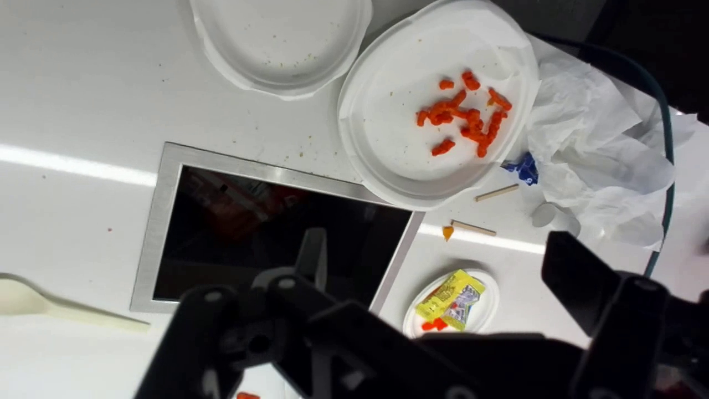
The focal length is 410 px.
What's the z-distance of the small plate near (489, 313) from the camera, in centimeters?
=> Its depth is about 59.4 centimeters.
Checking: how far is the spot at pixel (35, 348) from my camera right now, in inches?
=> 15.8 inches or so.
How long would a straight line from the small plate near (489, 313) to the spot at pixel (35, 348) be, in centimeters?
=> The distance is about 54.6 centimeters.
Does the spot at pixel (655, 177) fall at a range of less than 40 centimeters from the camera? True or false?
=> False
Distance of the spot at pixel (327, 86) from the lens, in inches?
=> I'd say 14.8 inches.
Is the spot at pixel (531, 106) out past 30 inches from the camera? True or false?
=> False
